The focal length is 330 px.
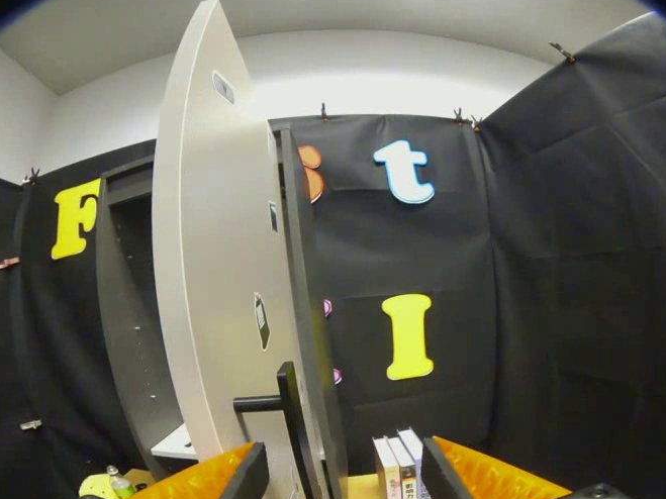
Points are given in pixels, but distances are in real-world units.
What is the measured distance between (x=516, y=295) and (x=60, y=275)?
4.970 feet

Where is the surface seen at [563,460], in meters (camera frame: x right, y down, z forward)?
(0.676, 0.657, 0.585)

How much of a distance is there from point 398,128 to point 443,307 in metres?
0.728

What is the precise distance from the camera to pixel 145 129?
1.074 m

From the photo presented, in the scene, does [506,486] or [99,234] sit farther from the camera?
[99,234]

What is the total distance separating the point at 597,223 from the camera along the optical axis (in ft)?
2.081

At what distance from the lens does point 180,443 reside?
0.491 m

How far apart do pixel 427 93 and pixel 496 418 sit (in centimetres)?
142.1

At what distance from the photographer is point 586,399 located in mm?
593

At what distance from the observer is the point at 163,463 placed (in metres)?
0.439

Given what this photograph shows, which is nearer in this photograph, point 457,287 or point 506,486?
point 506,486

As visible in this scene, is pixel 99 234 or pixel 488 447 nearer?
pixel 99 234

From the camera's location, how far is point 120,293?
53.0cm

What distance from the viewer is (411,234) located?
1033 mm

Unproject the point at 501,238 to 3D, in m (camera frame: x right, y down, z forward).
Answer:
(0.548, -0.059, 0.990)

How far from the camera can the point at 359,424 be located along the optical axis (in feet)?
2.949

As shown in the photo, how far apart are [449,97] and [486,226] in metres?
0.641

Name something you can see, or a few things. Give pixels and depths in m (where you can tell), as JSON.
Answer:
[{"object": "dark bar handle", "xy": [295, 442]}, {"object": "bottle", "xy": [120, 482], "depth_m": 0.480}, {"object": "shoe cabinet door", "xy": [216, 293]}, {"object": "pale shelf", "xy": [174, 445], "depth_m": 0.476}]
